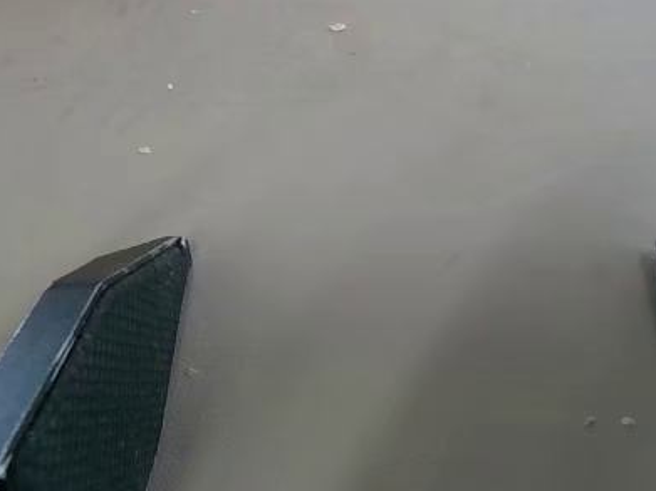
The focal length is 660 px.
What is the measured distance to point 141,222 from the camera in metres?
0.112

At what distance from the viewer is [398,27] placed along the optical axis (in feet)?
0.421

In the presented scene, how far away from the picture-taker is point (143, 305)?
0.082 meters

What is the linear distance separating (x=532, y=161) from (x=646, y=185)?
19 mm

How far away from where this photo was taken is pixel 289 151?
0.114 m

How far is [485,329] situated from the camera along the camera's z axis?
0.318ft

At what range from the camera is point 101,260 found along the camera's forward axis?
8.7 cm

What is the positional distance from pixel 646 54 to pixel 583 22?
1.4cm

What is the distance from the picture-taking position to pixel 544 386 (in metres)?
0.093

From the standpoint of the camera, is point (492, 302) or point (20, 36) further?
point (20, 36)

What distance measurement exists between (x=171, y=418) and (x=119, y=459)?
19mm

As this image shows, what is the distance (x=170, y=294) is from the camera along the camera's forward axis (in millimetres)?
88

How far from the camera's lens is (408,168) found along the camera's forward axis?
0.111 metres

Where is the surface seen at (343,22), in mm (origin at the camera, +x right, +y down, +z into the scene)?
(3, -45, 130)

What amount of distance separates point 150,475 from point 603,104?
0.093 m

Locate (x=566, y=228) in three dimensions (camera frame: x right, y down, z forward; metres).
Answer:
(0.038, -0.003, 0.104)

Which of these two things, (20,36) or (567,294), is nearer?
(567,294)

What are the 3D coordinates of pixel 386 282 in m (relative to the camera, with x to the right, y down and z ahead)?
(0.009, 0.006, 0.102)

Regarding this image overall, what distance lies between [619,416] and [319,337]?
0.043m
